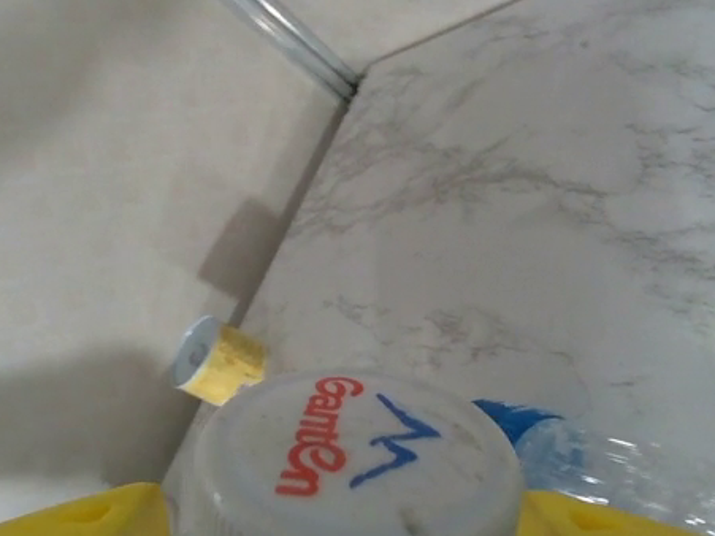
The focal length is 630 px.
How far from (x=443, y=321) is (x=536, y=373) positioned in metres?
0.096

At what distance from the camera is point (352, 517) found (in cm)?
7.0

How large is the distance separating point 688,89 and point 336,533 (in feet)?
1.325

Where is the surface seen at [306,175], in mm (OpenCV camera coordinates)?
(-67, -122, 823)

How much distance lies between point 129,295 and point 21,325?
112 millimetres

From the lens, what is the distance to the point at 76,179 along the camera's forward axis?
2.130ft

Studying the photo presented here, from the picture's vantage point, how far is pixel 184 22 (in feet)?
2.373

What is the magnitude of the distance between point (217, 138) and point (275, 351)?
0.967ft

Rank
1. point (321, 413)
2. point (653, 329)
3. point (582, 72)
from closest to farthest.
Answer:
point (321, 413)
point (653, 329)
point (582, 72)

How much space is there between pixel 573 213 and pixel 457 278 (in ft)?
0.305

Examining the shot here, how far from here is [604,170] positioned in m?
0.404

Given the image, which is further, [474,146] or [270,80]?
[270,80]

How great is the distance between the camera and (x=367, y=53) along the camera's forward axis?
2.560 feet

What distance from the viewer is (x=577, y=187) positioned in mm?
414

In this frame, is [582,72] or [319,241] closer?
[582,72]

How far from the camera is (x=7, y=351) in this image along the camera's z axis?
1.987ft

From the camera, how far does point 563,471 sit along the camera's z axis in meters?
0.293

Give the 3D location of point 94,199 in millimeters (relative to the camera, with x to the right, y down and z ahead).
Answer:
(-282, -74, 659)

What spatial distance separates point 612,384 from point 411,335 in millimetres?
165

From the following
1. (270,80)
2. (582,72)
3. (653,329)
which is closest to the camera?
(653,329)

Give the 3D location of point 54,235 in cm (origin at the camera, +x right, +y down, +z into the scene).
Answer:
(-31.3, -3.4, 63.4)

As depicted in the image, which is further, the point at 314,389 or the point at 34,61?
the point at 34,61

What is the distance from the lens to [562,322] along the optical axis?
366 millimetres
